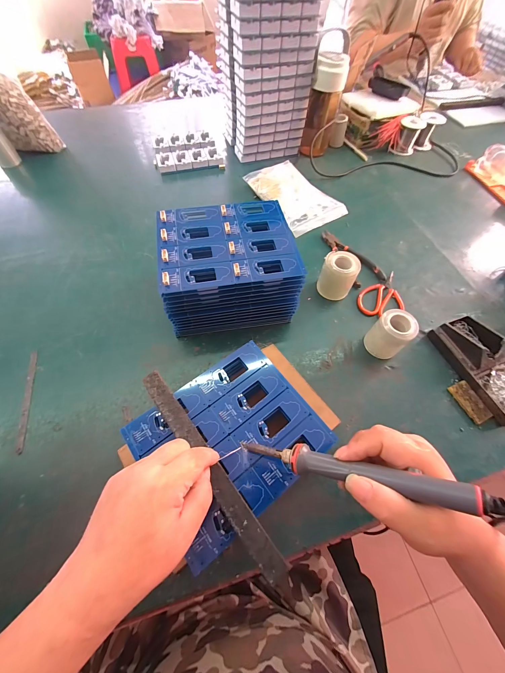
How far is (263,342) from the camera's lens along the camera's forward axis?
16.34 inches

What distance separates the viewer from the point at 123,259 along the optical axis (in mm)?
489

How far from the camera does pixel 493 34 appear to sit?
112.4 cm

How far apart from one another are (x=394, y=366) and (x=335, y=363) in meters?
0.09

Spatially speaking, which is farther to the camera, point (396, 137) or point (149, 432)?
point (396, 137)

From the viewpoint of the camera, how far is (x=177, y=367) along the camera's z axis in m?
0.39

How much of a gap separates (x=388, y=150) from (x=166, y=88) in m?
2.25

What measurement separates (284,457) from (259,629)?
0.796ft

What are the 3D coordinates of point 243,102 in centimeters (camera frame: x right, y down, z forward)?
(-2.0, -51.6, 56.9)

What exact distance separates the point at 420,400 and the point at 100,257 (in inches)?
23.60

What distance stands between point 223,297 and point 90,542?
0.28m

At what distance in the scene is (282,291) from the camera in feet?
1.23

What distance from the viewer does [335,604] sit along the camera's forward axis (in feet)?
1.21

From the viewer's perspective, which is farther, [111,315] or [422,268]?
[422,268]

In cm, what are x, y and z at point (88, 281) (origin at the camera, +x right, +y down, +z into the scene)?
(-29.4, -9.8, 46.1)

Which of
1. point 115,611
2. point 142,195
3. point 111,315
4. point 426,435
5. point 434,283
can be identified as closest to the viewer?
point 115,611

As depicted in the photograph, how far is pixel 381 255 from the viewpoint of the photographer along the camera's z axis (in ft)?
1.72

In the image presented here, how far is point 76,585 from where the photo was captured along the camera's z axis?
0.17 meters

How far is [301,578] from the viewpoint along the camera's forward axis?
1.274 feet

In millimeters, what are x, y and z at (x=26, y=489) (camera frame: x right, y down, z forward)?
(-274, 185, 313)

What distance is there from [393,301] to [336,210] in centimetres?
25.4

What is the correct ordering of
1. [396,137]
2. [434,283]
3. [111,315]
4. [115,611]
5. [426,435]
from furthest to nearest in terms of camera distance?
1. [396,137]
2. [434,283]
3. [111,315]
4. [426,435]
5. [115,611]

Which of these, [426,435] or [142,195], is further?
[142,195]
